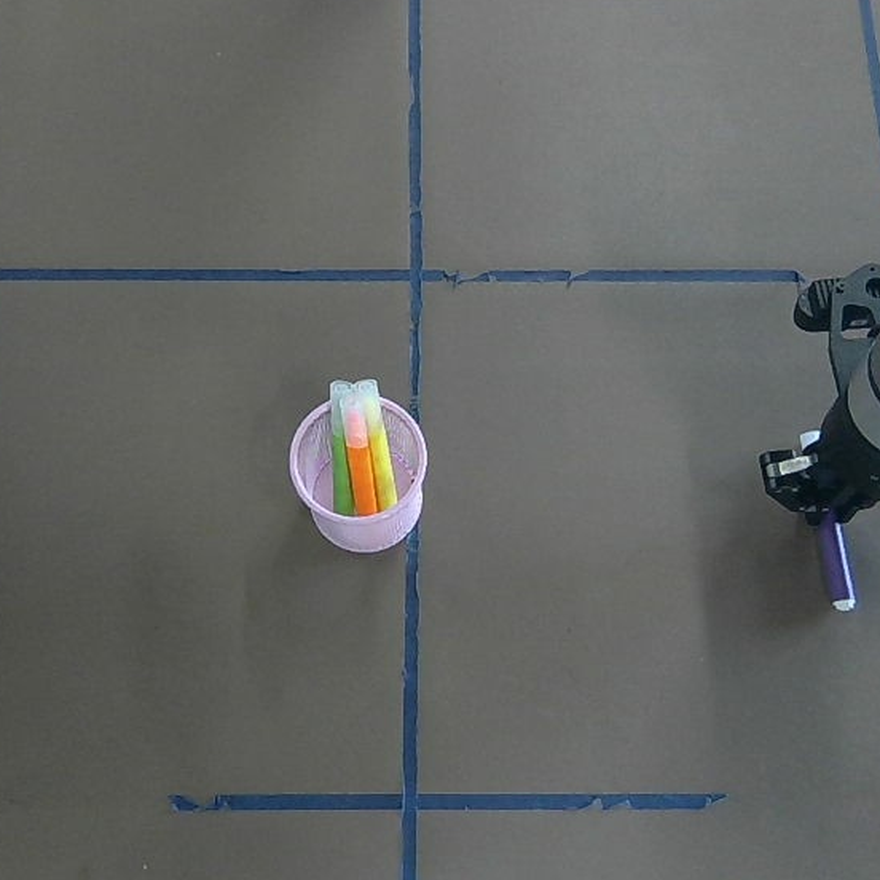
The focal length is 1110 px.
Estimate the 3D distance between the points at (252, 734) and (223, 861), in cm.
8.3
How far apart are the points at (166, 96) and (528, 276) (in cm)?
35.0
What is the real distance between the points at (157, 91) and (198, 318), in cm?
21.7
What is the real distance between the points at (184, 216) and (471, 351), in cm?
26.4
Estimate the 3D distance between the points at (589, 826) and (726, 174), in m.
0.530
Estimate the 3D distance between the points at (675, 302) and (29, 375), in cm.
51.0
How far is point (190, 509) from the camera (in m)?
0.827
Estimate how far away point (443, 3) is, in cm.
99.1
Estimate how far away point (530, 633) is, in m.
0.796
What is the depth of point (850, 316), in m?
0.691
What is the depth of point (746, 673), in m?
0.792
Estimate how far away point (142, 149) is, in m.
0.936
